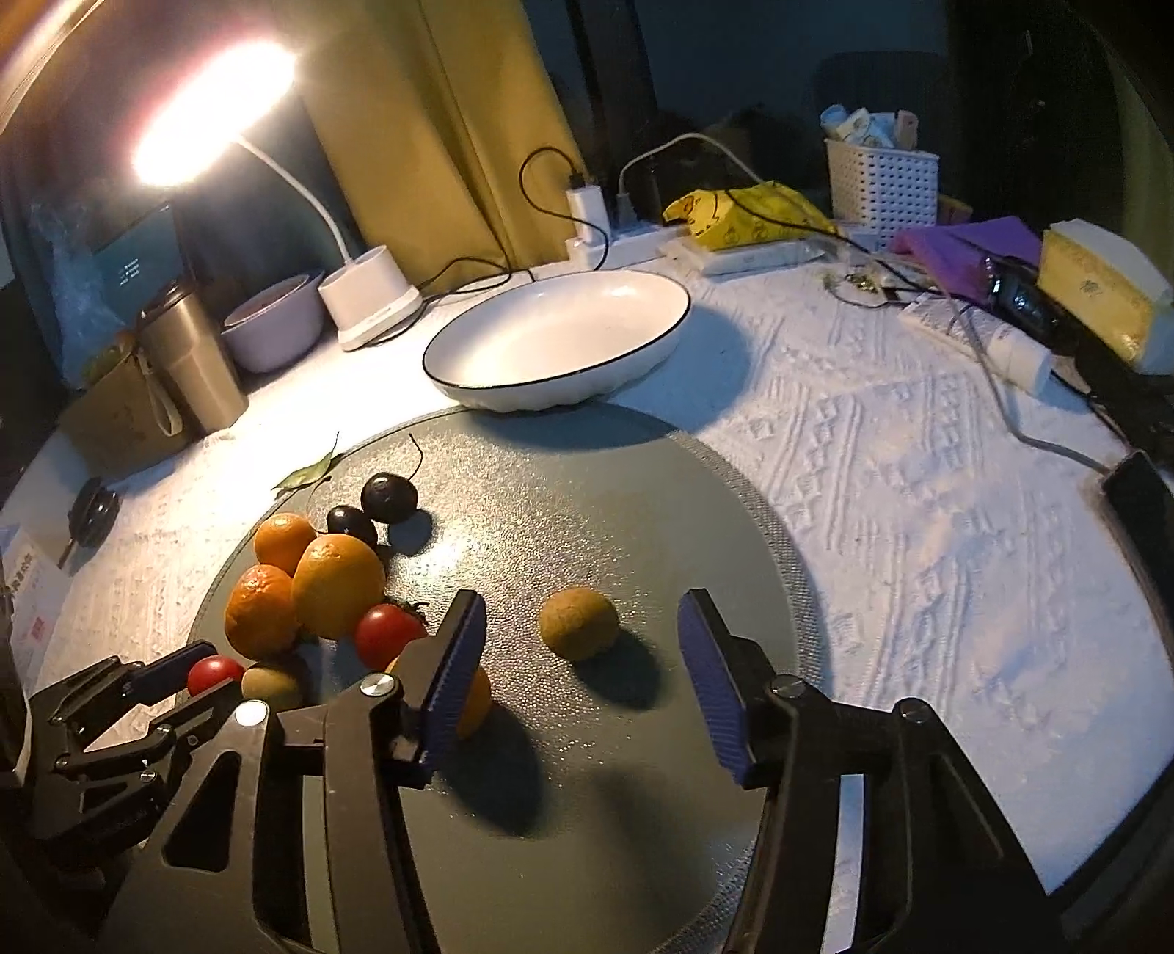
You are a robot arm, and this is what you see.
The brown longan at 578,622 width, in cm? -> 2.6 centimeters or so.
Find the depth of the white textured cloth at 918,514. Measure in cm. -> Roughly 15.3 centimeters.
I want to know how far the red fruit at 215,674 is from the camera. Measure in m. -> Maybe 0.136 meters.
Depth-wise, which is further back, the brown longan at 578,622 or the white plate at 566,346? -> The more distant is the white plate.
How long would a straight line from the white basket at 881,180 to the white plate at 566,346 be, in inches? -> 13.6 inches or so.
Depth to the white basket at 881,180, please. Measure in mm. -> It's roughly 282 millimeters from the lens.
